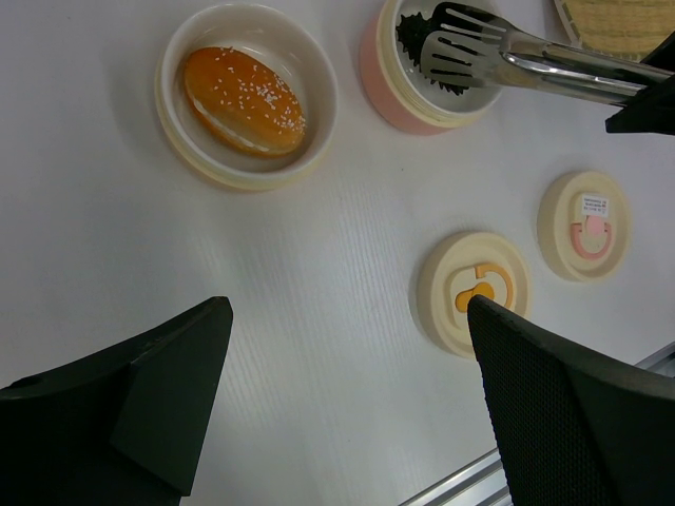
Taking depth into account, what's the distance between point (459, 259) and the sesame bun seen at (244, 100)? -> roughly 8.7 in
How far back from the lens is point (459, 259)? -> roughly 14.2 in
Find the depth of the sesame bun seen at (244, 100). -> roughly 9.6 in
What's the distance between point (655, 38) and point (544, 313)? -> roughly 13.6 in
I want to know how far point (544, 313) is from the camera. -> roughly 16.5 in
Say how much deeper point (655, 38) sits than point (425, 90). -> roughly 5.2 in
What depth would a depth sensor at the camera report for point (620, 306)? -> roughly 18.2 in
